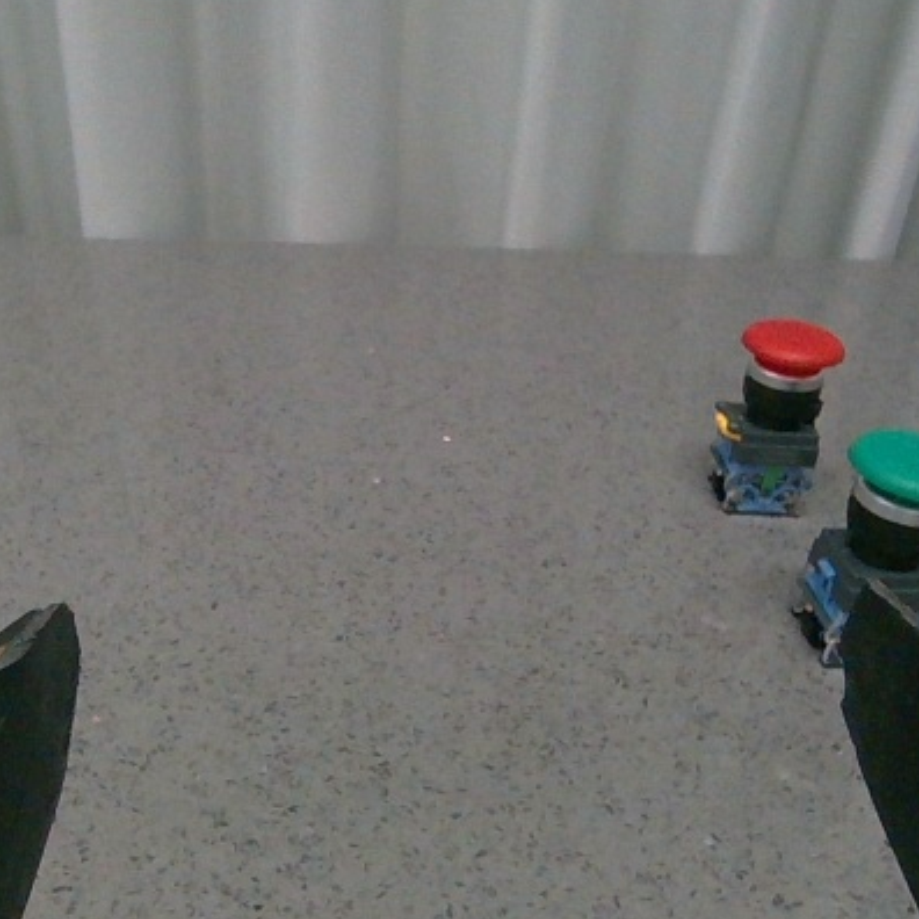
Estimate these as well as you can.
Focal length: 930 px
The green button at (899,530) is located 23.5 cm from the end effector's fingertips.
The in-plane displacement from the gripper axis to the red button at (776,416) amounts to 15.6 cm to the right and 10.8 cm down.
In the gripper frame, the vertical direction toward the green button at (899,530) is down.
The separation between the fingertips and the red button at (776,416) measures 30.7 cm.
